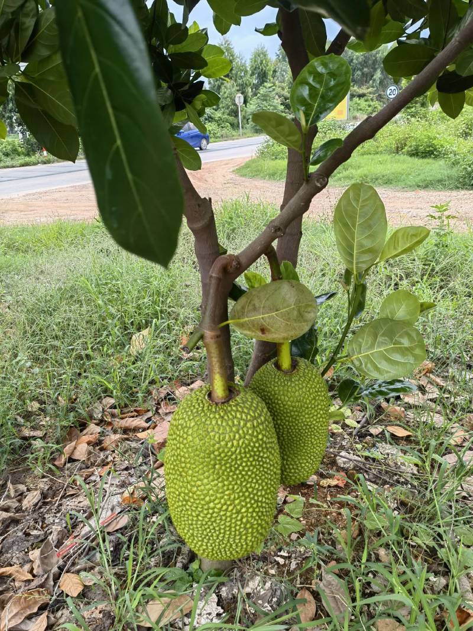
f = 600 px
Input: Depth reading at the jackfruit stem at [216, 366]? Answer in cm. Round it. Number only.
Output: 97
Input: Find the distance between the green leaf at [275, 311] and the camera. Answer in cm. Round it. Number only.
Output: 94
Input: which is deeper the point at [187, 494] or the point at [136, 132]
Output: point at [187, 494]
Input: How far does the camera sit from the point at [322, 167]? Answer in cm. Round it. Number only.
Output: 92
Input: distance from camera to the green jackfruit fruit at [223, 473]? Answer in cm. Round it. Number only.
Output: 95
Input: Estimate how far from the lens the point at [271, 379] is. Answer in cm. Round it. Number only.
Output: 112
